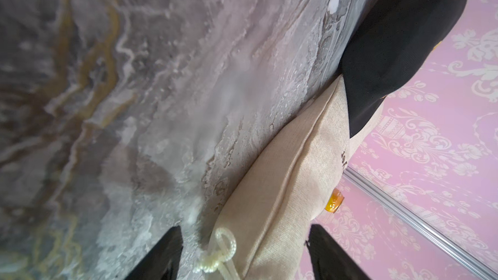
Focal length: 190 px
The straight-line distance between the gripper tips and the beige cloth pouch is 4 cm.
